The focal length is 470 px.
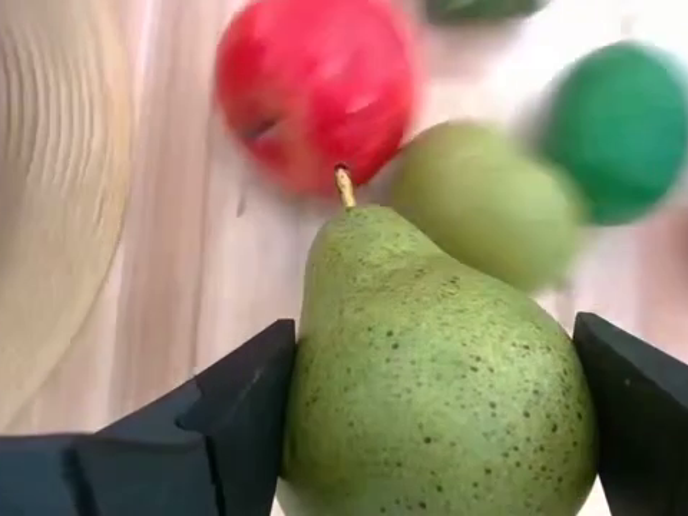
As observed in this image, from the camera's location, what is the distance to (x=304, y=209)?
0.767ft

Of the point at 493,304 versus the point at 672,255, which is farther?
the point at 672,255

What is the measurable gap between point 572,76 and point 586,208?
2.38 inches

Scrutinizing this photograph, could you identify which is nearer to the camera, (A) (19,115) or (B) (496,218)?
(B) (496,218)

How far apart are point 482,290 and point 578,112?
149 mm

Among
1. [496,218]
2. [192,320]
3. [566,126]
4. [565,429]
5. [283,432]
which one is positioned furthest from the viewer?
[192,320]

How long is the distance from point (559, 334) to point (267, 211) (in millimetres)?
170

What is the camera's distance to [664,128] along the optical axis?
19.6 centimetres

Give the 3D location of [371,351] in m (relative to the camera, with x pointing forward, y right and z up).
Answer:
(0.081, 0.005, -0.016)

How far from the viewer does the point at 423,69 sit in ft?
0.822

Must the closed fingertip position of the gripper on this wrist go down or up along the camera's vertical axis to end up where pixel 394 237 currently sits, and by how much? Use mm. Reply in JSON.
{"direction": "up", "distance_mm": 24}

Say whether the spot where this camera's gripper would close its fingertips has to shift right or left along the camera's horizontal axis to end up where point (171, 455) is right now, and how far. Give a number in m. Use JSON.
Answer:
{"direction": "left", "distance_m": 0.038}

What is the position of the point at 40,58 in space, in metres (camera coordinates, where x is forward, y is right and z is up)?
(0.230, -0.144, 0.095)

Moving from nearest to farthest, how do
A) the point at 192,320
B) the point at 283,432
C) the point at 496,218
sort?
1. the point at 283,432
2. the point at 496,218
3. the point at 192,320

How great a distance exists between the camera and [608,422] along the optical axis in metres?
0.075

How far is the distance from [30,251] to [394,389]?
0.211 m

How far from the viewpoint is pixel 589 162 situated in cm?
19.6

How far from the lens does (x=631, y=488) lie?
69 millimetres

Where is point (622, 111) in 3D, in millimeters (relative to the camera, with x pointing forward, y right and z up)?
(195, 122, 64)

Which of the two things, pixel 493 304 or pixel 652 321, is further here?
pixel 652 321

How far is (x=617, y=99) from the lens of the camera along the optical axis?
0.196 meters

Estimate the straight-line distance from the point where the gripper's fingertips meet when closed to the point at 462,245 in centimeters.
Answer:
7.5

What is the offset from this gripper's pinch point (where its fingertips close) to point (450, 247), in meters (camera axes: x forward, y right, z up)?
(0.067, 0.023, 0.023)

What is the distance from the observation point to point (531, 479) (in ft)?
0.235

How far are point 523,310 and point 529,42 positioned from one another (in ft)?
0.748

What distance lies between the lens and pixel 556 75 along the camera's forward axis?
0.256 meters

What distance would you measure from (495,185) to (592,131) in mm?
62
